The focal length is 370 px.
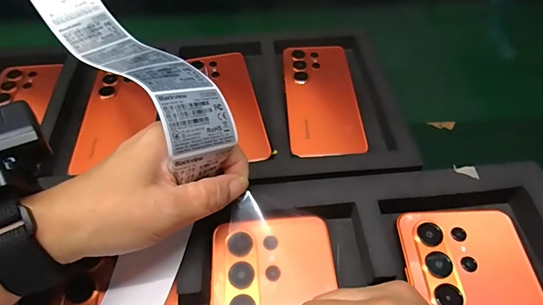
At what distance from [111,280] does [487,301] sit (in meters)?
0.228

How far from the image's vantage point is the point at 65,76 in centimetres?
42.0

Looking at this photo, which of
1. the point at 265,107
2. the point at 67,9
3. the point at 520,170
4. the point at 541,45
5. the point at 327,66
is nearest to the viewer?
the point at 520,170

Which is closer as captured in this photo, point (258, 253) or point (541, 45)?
point (258, 253)

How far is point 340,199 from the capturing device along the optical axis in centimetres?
24.9

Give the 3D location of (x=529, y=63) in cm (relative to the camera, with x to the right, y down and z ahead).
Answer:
(121.5, -41.8, 173.9)

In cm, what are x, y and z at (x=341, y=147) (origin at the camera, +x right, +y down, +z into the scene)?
(7.0, -0.5, 36.7)

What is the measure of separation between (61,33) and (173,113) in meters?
0.150

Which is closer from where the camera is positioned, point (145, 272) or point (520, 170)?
point (145, 272)

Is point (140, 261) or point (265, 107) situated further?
point (265, 107)

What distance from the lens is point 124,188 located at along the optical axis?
0.610 feet

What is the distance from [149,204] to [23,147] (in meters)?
0.068

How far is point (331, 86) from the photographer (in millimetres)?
423

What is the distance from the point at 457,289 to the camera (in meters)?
0.221

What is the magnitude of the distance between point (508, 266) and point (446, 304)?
49 millimetres

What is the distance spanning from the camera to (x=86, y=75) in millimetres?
437

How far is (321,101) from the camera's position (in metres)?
0.409

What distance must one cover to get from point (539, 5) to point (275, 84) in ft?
5.361

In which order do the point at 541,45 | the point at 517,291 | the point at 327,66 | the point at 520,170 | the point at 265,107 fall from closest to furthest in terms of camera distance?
1. the point at 517,291
2. the point at 520,170
3. the point at 265,107
4. the point at 327,66
5. the point at 541,45

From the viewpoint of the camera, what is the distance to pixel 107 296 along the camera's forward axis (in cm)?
22.4

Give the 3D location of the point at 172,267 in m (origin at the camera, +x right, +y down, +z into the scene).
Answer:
(-0.060, 0.069, 0.222)

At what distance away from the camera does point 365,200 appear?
24.8 cm

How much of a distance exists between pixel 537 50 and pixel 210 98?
6.484 feet
